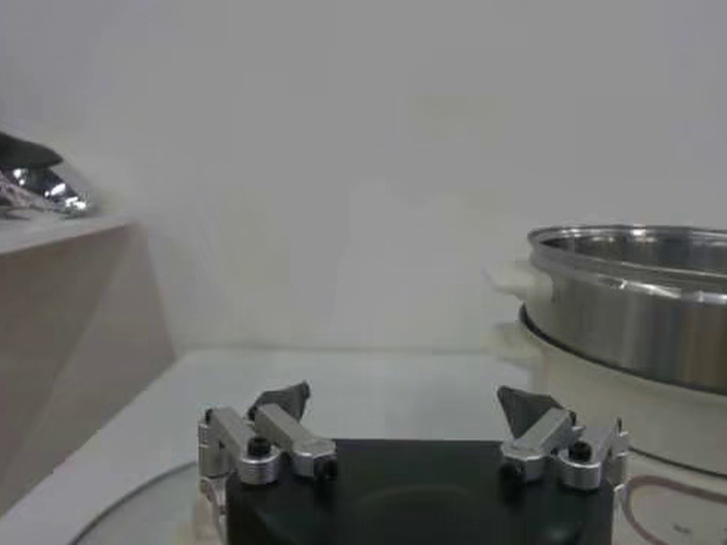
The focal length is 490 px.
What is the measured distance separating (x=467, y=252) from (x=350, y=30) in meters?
0.34

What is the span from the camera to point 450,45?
0.64 metres

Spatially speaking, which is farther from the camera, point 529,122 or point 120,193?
point 120,193

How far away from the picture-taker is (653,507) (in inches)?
12.87

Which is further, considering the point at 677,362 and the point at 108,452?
the point at 108,452

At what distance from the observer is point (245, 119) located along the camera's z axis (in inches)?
27.09

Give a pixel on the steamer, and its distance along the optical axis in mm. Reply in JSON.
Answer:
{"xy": [696, 320], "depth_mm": 287}

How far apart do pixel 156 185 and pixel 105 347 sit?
274mm

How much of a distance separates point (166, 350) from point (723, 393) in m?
0.72

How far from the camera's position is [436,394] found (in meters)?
0.61

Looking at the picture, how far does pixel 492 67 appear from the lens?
2.109 feet

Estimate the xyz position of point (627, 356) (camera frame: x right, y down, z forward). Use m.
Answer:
(0.178, 0.056, 0.318)

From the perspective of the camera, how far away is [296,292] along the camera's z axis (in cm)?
73.8

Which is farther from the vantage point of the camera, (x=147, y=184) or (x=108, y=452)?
(x=147, y=184)

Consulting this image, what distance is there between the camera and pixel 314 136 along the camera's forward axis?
2.245 ft

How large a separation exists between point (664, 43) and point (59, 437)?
1091 millimetres

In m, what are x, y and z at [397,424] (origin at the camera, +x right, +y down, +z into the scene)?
(0.038, 0.169, 0.541)

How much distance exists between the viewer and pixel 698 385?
11.57 inches
